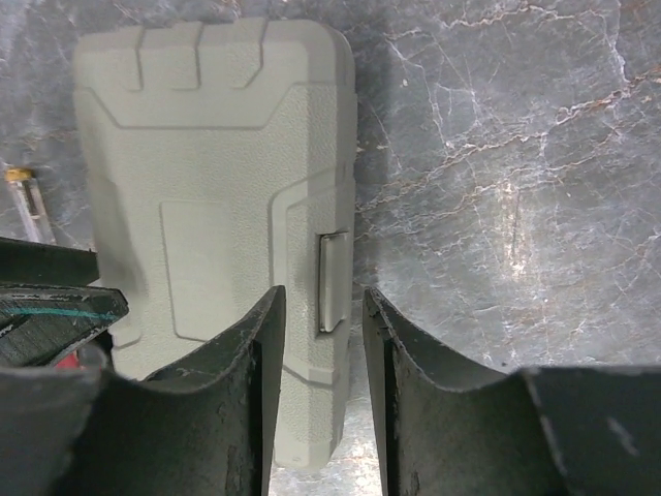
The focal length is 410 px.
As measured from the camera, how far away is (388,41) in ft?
0.574

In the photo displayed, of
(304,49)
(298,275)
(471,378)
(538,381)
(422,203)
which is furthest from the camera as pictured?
(422,203)

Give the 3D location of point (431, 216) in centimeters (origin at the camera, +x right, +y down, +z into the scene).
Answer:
(4.8, -1.5, 19.0)

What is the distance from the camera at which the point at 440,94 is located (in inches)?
6.89

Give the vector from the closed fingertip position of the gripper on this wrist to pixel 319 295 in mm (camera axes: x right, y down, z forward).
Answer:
(-2, 1, 17)

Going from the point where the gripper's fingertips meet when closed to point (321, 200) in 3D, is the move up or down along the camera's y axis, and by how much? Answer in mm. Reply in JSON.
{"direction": "up", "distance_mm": 36}

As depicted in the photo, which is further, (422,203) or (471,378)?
(422,203)

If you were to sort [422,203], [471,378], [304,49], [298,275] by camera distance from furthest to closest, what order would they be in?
1. [422,203]
2. [298,275]
3. [304,49]
4. [471,378]

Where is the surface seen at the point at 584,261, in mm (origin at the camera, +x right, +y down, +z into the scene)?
(113, 5, 177)

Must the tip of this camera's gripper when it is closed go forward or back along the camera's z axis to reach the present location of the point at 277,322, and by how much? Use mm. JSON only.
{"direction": "back", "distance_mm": 21}

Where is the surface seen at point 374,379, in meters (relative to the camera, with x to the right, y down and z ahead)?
(0.013, 0.038, 0.118)

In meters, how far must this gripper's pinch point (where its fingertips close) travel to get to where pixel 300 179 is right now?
0.045

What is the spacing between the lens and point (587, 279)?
17.9 cm

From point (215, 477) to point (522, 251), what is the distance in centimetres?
16.2

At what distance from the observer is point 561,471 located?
33mm

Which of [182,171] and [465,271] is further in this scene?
[465,271]

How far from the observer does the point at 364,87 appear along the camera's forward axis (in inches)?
7.19

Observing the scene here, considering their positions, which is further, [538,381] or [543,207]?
[543,207]

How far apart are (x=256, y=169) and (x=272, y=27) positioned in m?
0.051

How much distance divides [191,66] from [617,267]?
194 mm

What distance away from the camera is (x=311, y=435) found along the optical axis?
7.18 inches

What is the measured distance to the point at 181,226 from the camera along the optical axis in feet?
0.565

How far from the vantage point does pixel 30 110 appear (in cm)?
23.5

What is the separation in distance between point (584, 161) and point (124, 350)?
22.8 cm

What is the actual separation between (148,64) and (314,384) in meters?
0.147

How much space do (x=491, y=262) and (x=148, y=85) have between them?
16.6cm

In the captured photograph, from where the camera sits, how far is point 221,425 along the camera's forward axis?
0.061m
